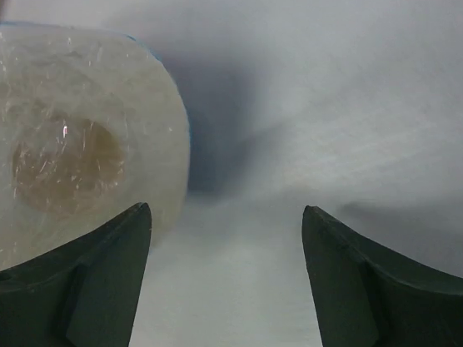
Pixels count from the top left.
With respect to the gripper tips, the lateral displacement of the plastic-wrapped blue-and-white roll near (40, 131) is 0.077 m left.
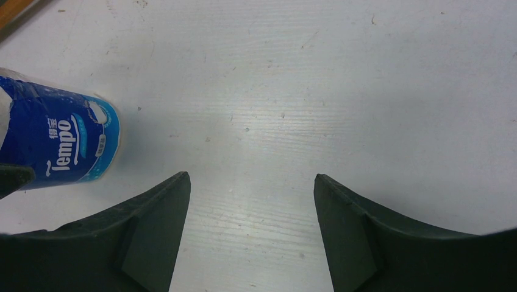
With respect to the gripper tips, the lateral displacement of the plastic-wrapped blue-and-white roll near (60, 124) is 0.172 m left.
